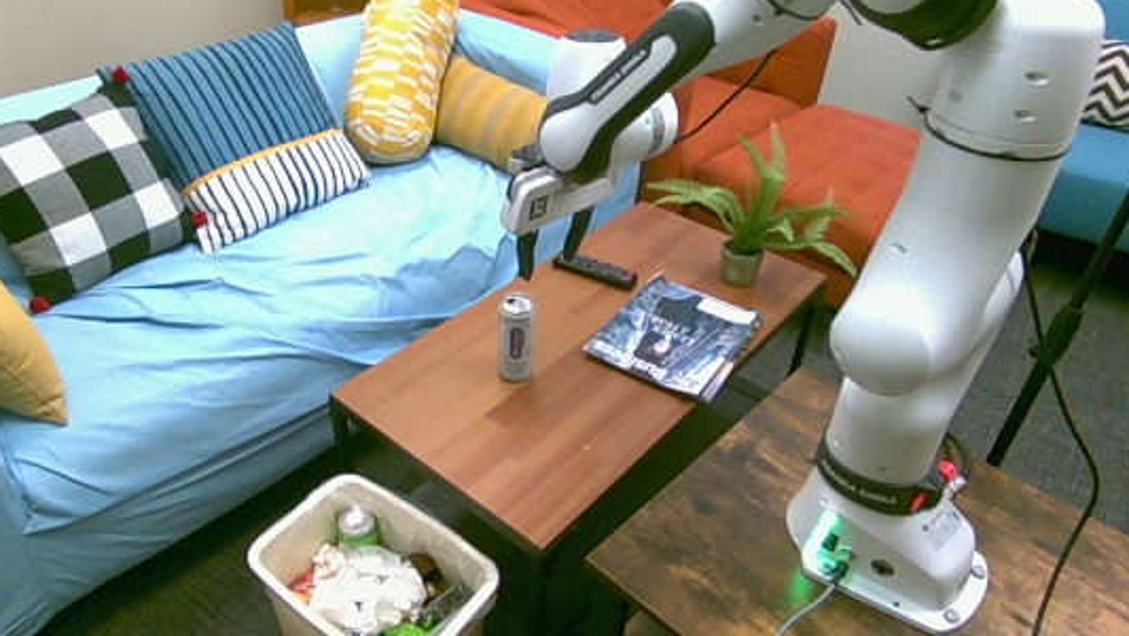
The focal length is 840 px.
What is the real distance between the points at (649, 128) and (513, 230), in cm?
22.6
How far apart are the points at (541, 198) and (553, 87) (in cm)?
14.4
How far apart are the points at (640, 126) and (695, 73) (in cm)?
13.0
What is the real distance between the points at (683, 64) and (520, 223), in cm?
33.8
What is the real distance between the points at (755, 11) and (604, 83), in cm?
16.4
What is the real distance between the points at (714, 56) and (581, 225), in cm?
42.4
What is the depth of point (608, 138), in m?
0.899
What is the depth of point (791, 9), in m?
0.767
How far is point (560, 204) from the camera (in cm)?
112.6
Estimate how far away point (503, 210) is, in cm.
109.4
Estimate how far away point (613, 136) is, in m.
0.899
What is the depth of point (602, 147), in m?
0.906
